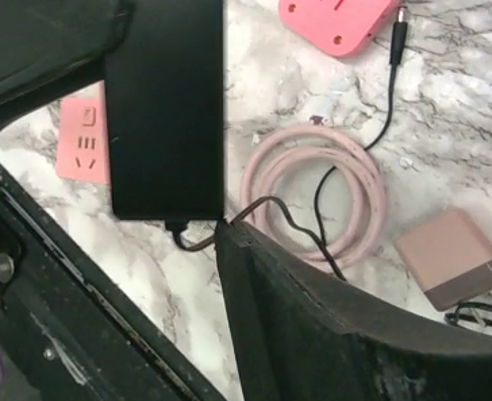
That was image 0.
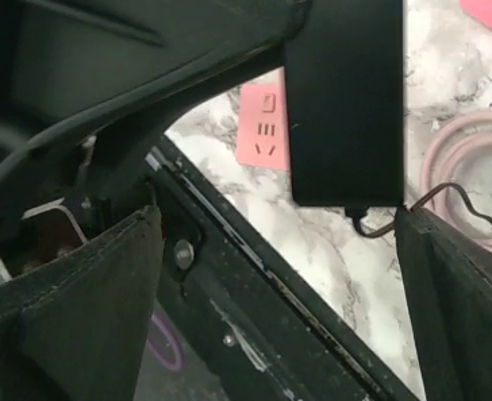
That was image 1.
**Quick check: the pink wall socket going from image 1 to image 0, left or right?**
left

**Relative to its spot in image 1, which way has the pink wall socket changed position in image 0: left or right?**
left

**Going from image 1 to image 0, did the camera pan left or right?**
right

